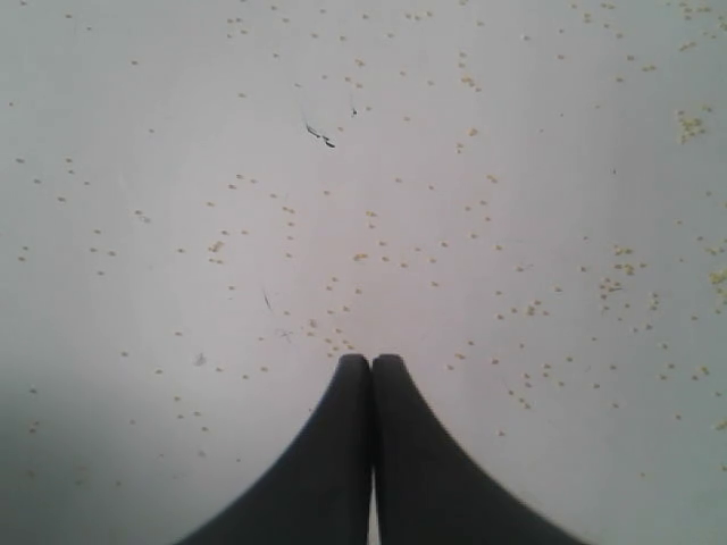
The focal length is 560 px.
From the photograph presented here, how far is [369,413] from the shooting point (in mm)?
91

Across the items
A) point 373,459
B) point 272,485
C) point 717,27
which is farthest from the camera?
point 717,27

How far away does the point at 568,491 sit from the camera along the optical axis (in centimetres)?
21.7

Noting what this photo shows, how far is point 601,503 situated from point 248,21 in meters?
0.23

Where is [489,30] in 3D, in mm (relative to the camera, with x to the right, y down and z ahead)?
(50, -85, 221)

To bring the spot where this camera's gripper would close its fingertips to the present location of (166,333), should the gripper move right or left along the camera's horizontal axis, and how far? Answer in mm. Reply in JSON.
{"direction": "left", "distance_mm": 81}

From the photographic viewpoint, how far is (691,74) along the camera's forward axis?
0.21m

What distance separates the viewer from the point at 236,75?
22.8 cm

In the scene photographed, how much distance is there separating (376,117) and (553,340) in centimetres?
11.2

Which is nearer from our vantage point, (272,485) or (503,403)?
(272,485)

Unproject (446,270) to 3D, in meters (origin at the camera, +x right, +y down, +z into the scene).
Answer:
(0.034, 0.009, 0.221)

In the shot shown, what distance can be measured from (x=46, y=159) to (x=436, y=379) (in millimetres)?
184

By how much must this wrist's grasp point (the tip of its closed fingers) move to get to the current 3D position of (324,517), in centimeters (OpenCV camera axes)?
(-0.6, -0.1, -5.6)

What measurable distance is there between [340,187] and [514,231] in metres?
0.07

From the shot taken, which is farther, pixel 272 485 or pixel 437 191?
pixel 437 191

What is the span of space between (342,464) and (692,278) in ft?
0.62

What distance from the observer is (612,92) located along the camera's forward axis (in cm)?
21.7

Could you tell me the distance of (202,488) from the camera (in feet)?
0.75

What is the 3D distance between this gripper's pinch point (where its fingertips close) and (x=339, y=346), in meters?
0.10

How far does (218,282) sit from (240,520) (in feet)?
0.56

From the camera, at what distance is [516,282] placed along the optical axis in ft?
0.72

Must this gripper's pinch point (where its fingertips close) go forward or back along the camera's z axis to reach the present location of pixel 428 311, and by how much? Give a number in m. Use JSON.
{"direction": "forward", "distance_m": 0.102}

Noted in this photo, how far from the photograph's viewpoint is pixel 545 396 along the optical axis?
0.715 feet

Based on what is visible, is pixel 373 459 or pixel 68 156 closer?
pixel 373 459

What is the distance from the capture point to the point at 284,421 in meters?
0.23

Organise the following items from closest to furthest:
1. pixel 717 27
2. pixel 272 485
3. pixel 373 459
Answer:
1. pixel 272 485
2. pixel 373 459
3. pixel 717 27

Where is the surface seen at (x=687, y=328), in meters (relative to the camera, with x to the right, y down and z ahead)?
(0.124, 0.031, 0.214)
